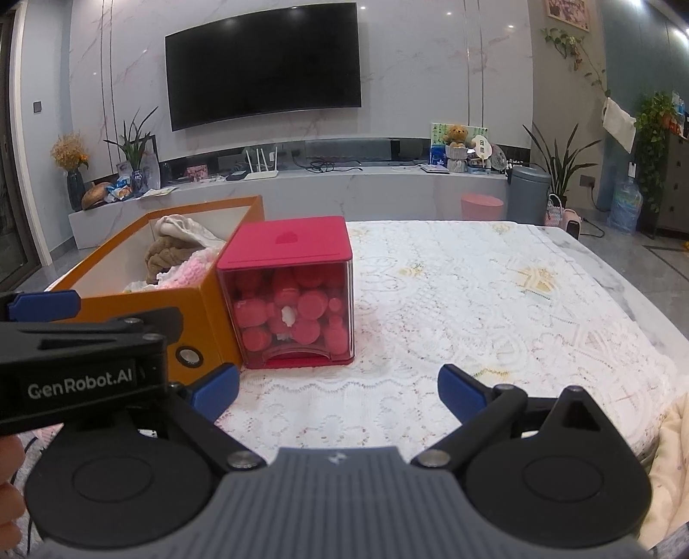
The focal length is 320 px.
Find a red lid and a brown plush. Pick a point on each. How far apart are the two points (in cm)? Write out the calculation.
Red lid: pixel (309, 239), depth ~ 29.3 cm
Brown plush: pixel (166, 253), depth ~ 40.8 cm
Difference across the image ~ 21.8 cm
Depth difference = 40.8 - 29.3 = 11.5 cm
Total distance = sqrt(difference across the image**2 + depth difference**2) = sqrt(21.8**2 + 11.5**2) = 24.6 cm
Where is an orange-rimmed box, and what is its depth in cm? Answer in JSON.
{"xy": [116, 265], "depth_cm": 41.0}
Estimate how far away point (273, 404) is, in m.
0.27
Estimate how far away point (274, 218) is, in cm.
182.2
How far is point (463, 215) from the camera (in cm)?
150.8
